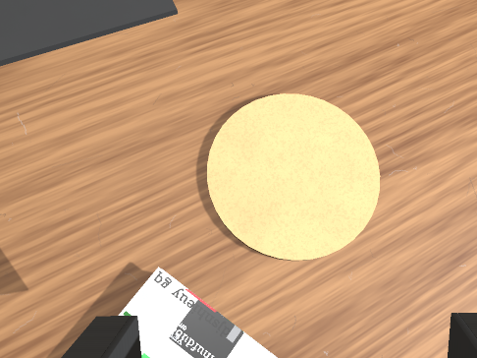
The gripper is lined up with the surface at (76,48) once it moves 12 centimeters to the left and 9 centimeters up.
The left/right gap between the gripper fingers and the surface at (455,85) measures 10 centimeters to the right.
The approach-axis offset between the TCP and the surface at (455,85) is 17 centimeters.
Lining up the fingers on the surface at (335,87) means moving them 3 centimeters to the right and 6 centimeters up.
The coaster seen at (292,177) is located 12 centimeters from the end effector's fingertips.
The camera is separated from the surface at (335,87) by 24 centimeters.
